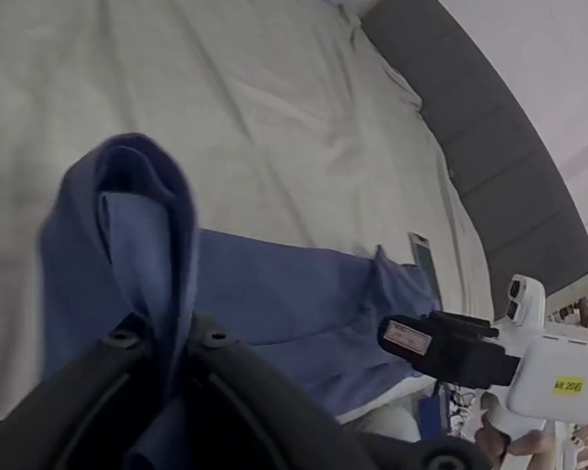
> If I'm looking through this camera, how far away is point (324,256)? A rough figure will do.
approx. 17 inches
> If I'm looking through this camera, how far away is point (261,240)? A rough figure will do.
approx. 14 inches
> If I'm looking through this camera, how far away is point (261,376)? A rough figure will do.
approx. 3 inches
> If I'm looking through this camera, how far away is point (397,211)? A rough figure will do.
approx. 27 inches
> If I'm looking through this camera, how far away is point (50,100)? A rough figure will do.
approx. 9 inches
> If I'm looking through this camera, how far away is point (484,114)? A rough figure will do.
approx. 37 inches
